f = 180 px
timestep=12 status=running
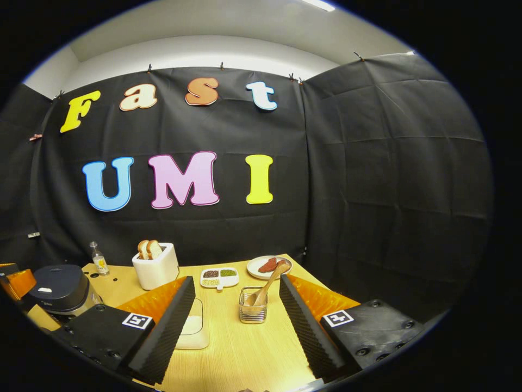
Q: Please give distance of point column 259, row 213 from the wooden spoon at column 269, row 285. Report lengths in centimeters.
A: 61.9 centimetres.
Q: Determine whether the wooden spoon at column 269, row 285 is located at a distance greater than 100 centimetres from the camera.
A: No.
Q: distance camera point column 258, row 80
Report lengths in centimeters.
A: 106.1 centimetres.
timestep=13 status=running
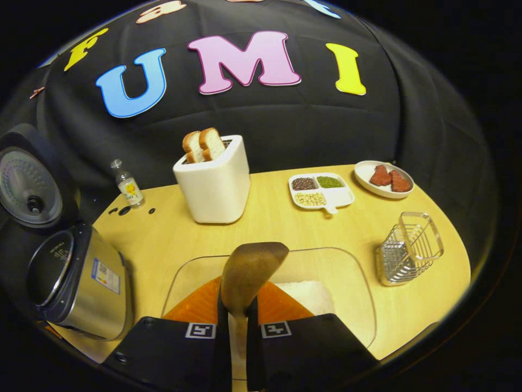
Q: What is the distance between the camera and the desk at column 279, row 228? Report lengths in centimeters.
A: 35.6 centimetres.
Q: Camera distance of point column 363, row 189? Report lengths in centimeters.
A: 43.7 centimetres.
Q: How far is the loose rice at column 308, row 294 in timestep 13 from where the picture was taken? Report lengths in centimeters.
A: 20.9 centimetres.
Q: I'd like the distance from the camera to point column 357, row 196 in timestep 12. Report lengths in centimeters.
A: 89.1 centimetres.
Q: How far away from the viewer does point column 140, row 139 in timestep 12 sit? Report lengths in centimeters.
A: 71.3 centimetres.
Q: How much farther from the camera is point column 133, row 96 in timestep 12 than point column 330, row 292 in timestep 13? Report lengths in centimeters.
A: 44.8 centimetres.
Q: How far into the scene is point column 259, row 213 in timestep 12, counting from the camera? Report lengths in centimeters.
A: 102.2 centimetres.
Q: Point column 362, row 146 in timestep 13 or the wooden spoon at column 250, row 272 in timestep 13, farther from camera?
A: Point column 362, row 146 in timestep 13.
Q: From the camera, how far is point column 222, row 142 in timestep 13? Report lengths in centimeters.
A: 36.9 centimetres.
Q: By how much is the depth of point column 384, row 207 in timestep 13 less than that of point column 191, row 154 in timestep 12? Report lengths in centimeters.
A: 48.1 centimetres.
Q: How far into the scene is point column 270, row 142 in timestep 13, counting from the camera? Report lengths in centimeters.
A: 61.9 centimetres.
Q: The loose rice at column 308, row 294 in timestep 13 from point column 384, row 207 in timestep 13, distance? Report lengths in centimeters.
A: 31.4 centimetres.
